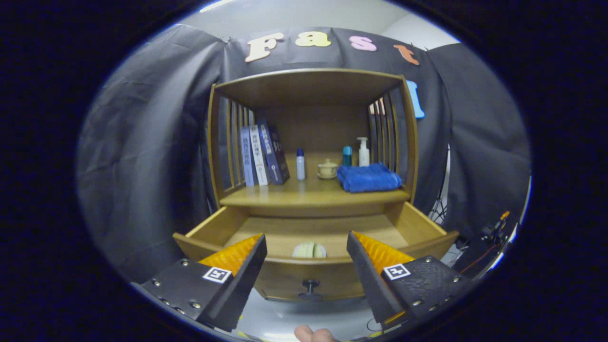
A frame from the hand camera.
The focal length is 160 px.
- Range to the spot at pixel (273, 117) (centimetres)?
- 66.8 cm
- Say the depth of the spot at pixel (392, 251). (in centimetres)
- 9.1 cm
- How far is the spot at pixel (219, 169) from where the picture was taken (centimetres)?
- 38.8 cm
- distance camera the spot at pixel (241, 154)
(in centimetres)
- 53.4 cm
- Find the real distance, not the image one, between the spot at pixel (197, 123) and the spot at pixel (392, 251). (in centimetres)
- 93.2 cm
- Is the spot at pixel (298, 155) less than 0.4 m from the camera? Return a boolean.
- False
